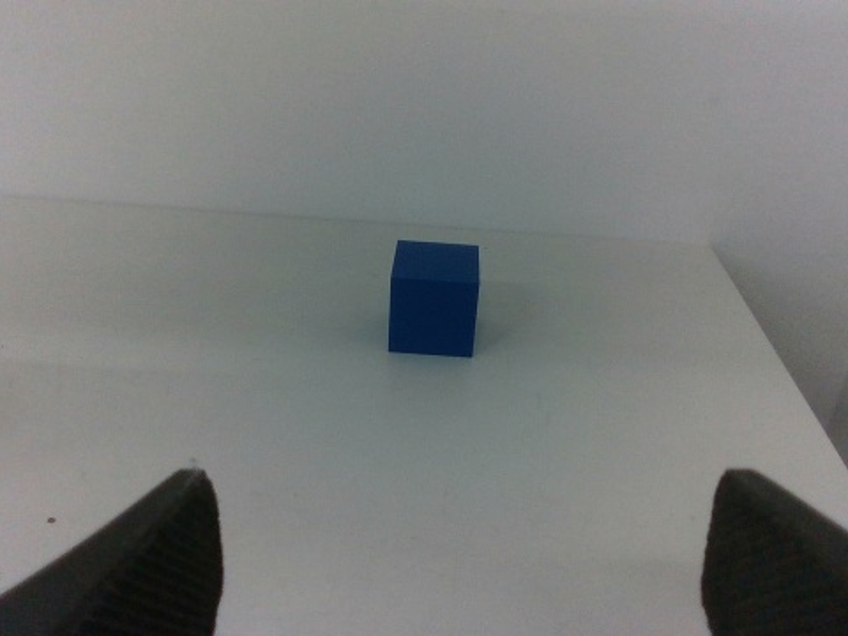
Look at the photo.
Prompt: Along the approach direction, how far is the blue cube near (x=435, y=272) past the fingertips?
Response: 33.8 cm

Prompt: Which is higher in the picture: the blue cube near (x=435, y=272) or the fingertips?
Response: the blue cube near (x=435, y=272)

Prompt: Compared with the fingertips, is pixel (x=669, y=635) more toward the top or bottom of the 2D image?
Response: bottom

